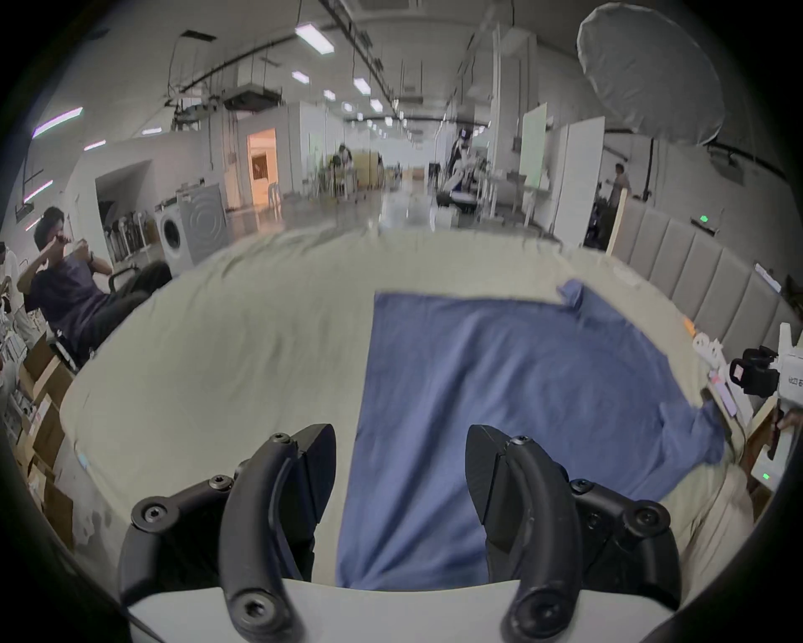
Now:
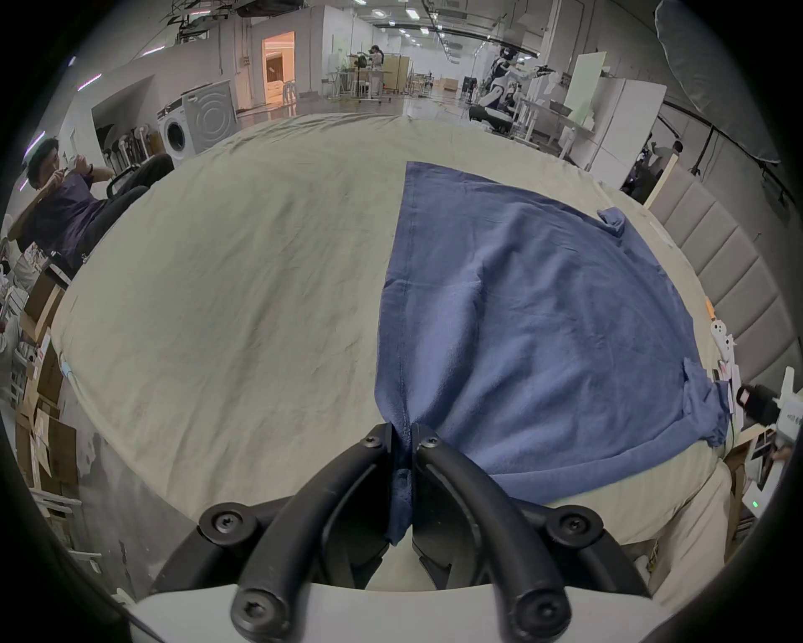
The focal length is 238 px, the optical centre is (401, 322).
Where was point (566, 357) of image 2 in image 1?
hidden
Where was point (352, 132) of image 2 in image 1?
[328, 255]
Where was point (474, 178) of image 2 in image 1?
[433, 298]
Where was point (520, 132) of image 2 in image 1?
[485, 208]
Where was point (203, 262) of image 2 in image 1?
[211, 397]
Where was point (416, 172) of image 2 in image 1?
[383, 303]
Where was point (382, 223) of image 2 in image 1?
[356, 364]
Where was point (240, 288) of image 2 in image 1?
[247, 427]
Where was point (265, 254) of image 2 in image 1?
[263, 396]
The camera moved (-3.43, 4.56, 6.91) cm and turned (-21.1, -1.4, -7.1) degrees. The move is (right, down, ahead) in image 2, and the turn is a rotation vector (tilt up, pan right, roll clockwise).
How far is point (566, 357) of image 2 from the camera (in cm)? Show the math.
Same point in image 1: hidden, so can't triangulate
Depth by eye ≈ 18.4 cm
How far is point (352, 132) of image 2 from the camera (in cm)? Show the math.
Same point in image 1: (328, 255)
Lens distortion: too large to triangulate
Depth by eye ≈ 50.4 cm
